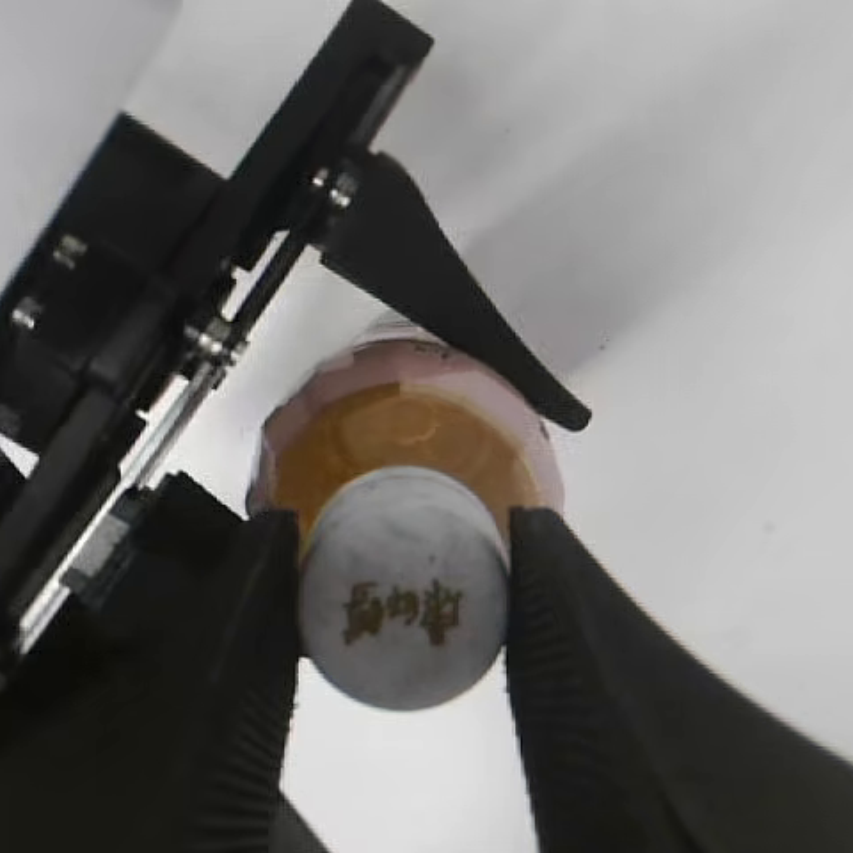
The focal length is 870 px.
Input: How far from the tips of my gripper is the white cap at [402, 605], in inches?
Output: roughly 0.3 inches
